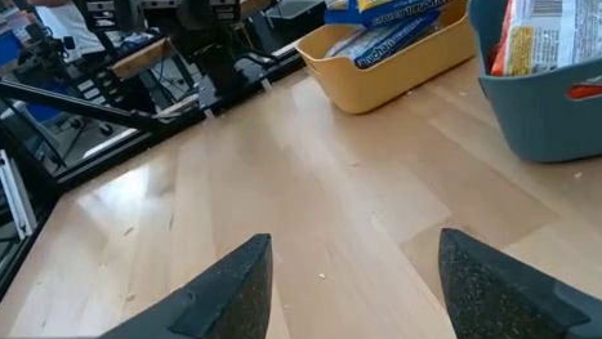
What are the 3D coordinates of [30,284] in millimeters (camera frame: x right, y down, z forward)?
(-325, 138, 504)

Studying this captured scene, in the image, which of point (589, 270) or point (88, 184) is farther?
point (88, 184)

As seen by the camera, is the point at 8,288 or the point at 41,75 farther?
the point at 41,75

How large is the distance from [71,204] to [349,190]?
19.92 inches

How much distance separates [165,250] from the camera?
43.1 centimetres

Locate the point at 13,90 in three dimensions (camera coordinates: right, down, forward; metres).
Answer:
(-0.439, -0.120, 0.652)

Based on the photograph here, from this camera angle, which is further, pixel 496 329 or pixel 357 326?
pixel 357 326

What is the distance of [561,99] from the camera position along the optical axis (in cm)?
25.3

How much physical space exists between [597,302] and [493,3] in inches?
16.37

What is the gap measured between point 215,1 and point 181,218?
27.1cm

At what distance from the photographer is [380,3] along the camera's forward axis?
0.45 metres

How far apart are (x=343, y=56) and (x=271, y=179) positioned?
0.17 meters

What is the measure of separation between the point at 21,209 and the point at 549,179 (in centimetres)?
70.4

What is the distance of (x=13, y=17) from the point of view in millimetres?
3861

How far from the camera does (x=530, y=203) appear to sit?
0.28 m

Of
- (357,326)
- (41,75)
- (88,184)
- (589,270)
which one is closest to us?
(589,270)

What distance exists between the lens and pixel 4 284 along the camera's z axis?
534mm

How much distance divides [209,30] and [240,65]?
0.12 metres

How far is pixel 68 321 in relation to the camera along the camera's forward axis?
39.9 centimetres

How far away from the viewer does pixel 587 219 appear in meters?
0.25

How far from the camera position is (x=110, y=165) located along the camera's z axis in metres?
0.74

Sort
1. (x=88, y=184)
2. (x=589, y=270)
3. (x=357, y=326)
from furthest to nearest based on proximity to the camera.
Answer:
1. (x=88, y=184)
2. (x=357, y=326)
3. (x=589, y=270)

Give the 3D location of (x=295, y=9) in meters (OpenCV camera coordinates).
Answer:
(-0.029, -0.984, 2.610)
